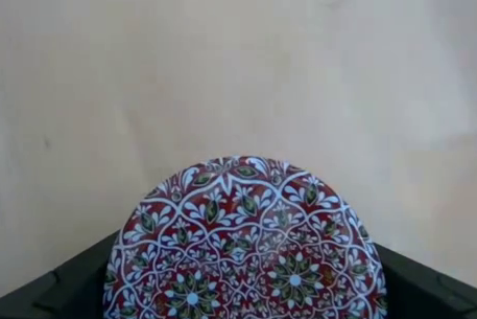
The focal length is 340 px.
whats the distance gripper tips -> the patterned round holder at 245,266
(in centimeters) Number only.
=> 3.7
